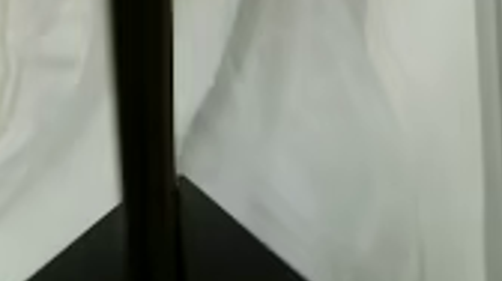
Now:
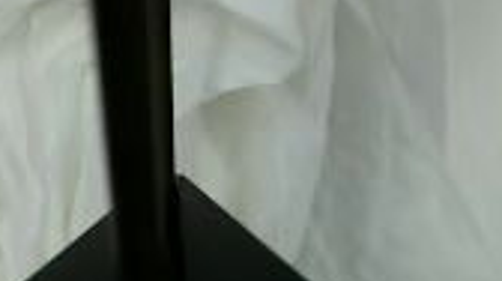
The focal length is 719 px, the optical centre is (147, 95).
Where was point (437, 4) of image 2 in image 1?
out of view
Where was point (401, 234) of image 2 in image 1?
[318, 97]
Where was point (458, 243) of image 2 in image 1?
[370, 111]
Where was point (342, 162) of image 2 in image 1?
[265, 27]
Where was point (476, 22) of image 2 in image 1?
out of view
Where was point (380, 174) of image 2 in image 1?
[301, 41]
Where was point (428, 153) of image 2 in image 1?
[346, 28]
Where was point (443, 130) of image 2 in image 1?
[361, 8]
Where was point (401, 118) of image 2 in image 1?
out of view
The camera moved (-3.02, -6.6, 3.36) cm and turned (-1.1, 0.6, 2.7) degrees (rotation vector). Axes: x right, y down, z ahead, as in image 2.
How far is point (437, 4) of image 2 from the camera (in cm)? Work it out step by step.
Same point in image 1: out of view, so can't triangulate
Depth ≈ 29.9 cm
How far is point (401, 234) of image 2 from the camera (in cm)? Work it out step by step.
Same point in image 1: (318, 97)
Lens distortion: small
Without the rotation = (318, 97) rotated by (1.1, -0.6, -2.7) degrees = (310, 75)
Disparity in y = 75 - 234 = -159 px
Pixels from centre = 75 - 95 = -20 px
Depth = (focal length · move down - pixels from centre · move ahead) / disparity = (719 · (-6.6) - (-20) · 3.36) / (-159) = (-4745.4 - (-67.2)) / (-159) = -4678.2 / (-159) = 29.4 cm
